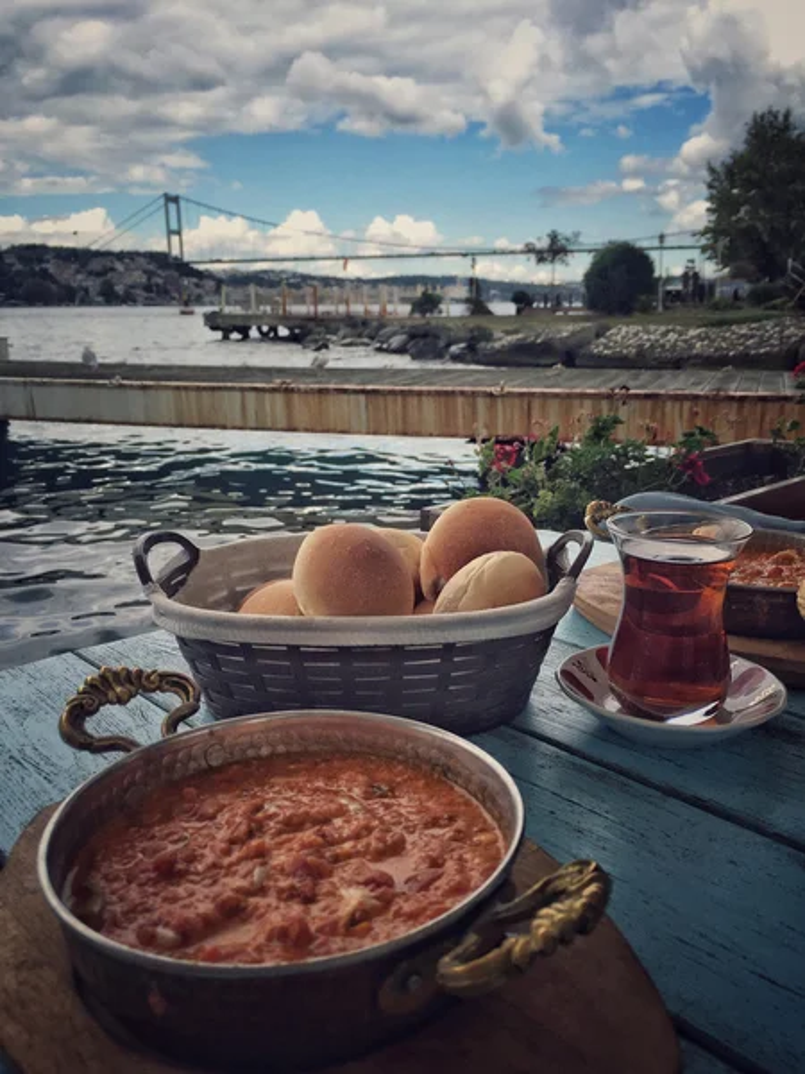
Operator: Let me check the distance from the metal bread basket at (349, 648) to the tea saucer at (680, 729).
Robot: Estimated: 16.7 centimeters.
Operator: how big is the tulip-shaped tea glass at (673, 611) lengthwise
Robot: That's around 10.4 centimeters.
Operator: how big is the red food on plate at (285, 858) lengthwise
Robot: close to 17.0 centimeters
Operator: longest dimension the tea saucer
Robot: Roughly 11.2 centimeters.
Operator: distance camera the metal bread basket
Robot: 71.8 centimeters.
